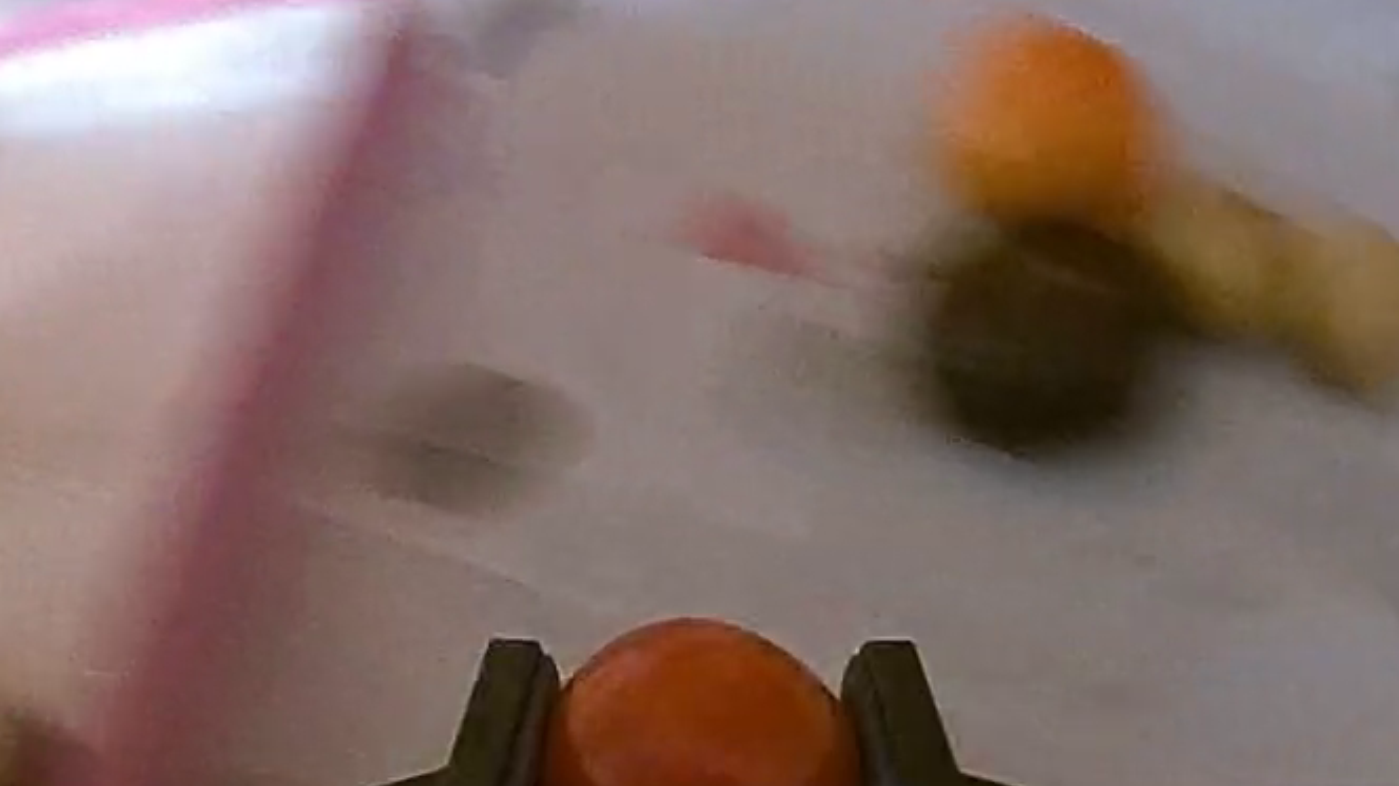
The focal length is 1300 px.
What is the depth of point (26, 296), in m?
0.257
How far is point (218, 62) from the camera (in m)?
0.288
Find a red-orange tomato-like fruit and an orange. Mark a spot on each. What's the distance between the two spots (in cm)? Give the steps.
Red-orange tomato-like fruit: pixel (696, 776), depth ≈ 9.7 cm
Orange: pixel (1046, 121), depth ≈ 20.5 cm
Offset across the image ≈ 8.9 cm
Depth offset = 20.5 − 9.7 = 10.8 cm
Straight-line distance = √(offset across the image² + depth offset²) = √(8.9² + 10.8²) = 14.0 cm
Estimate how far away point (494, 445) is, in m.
0.210
